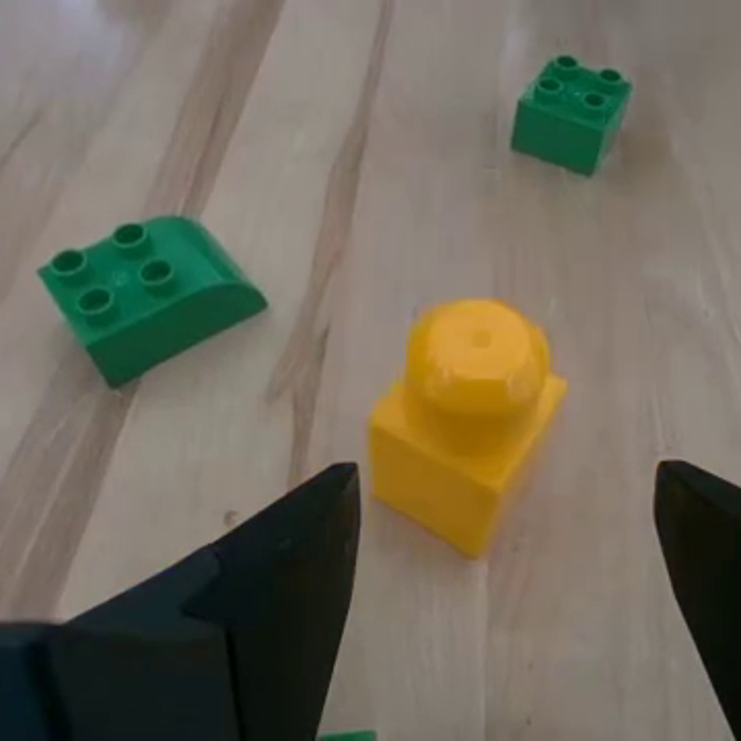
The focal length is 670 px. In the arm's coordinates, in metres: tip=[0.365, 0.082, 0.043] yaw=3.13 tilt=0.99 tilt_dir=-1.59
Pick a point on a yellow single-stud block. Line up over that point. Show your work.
Yellow single-stud block: at (466, 420)
Where the gripper would land: (494, 548)
Gap right in the picture ≈ -0.006 m
Gap up in the picture ≈ 0.008 m
Picture right, in the arm's axes = (cos(yaw), sin(yaw)) = (cos(3.13), sin(3.13)) = (-1.000, 0.012)
Picture up, in the arm's axes = (-sin(yaw), cos(yaw)) = (-0.012, -1.000)
Move = gap right × picture right + gap up × picture up = -0.006 × (-1.000, 0.012) + 0.008 × (-0.012, -1.000) = (0.006, -0.008) m
Target = tip + move = (0.365, 0.082) + (0.006, -0.008) = (0.371, 0.074) m
Length of the move = √(0.006² + (-0.008)²) = 0.010 m
Already lined up (within 0.02 m)? 0.010 < 0.02, so yes
